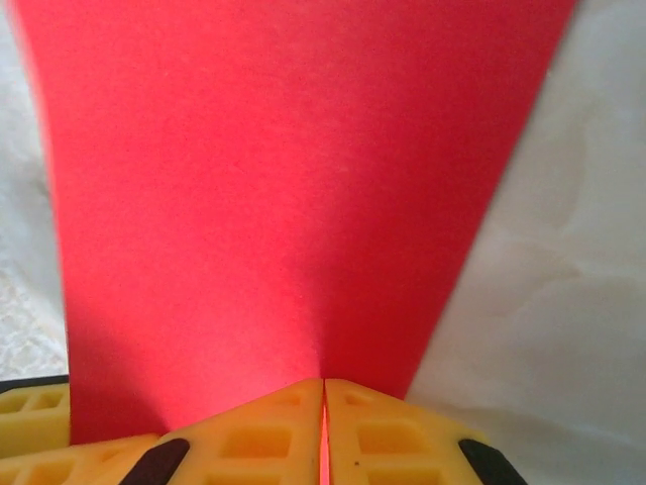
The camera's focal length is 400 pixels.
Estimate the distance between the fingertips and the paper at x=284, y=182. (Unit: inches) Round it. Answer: 2
